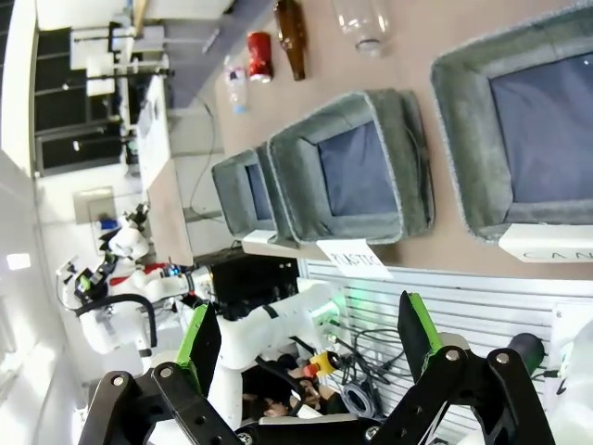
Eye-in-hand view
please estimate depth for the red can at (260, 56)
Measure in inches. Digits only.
29.5
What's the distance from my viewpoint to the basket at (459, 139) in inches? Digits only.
14.4
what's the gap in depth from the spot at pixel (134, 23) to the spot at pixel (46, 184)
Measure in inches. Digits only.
88.7
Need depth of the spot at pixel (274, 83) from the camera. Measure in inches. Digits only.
30.8
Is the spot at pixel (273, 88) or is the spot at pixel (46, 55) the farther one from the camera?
spot at pixel (46, 55)
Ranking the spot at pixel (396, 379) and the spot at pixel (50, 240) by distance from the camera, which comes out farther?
spot at pixel (50, 240)
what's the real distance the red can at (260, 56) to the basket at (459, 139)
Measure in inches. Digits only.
22.5
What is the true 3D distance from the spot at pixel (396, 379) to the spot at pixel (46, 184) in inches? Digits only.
237.0
